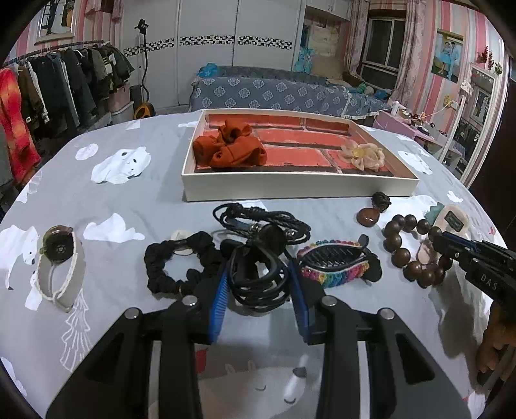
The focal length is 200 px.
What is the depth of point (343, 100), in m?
1.405
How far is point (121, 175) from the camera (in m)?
0.223
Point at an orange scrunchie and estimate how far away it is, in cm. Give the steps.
Position in the image: (235, 147)
Opposite edges: (192, 145), (260, 141)
Size in the image = √((260 - 192)² + (145 - 141)²) = 68 px
Actual size ≈ 8.6 cm
Distance from the camera = focal length × actual size / size in the image = 200 × 8.6 / 68 = 25.3 cm
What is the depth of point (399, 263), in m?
0.158
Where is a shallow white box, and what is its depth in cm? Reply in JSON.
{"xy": [213, 185], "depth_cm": 19.1}
